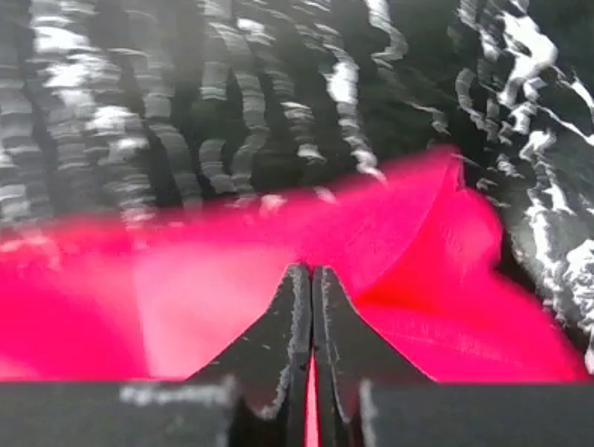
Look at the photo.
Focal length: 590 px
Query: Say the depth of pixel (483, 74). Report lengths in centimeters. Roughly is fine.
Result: ~39 cm
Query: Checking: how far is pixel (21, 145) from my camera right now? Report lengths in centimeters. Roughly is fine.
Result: ~51 cm
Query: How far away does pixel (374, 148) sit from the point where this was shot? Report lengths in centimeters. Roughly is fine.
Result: ~41 cm
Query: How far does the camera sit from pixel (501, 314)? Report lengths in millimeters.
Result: ~365 mm
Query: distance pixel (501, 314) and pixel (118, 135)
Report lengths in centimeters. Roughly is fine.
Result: ~32 cm
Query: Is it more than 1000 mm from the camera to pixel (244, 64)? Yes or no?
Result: no
